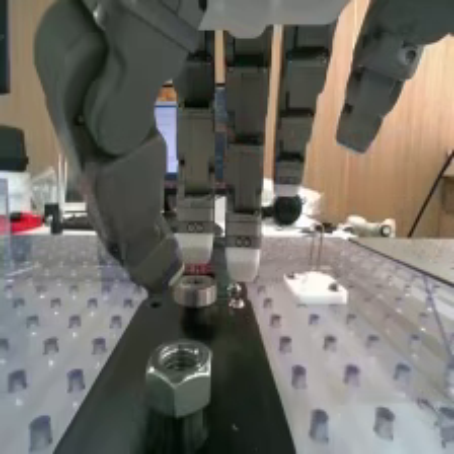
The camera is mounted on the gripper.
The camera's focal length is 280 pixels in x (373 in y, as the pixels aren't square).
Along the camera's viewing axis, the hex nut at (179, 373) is 7.5 centimetres out.
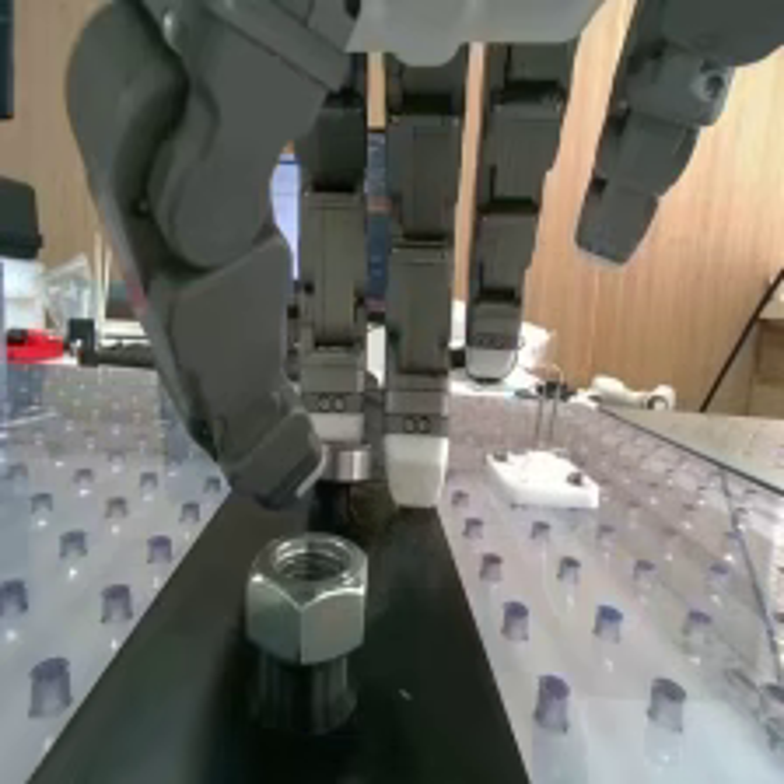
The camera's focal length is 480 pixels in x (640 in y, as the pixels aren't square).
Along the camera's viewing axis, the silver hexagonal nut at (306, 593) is 7.0 centimetres out.
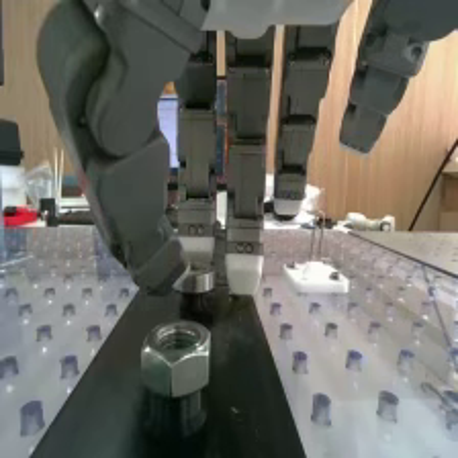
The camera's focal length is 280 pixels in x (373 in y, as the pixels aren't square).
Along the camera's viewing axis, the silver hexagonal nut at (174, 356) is 7.1 centimetres out.
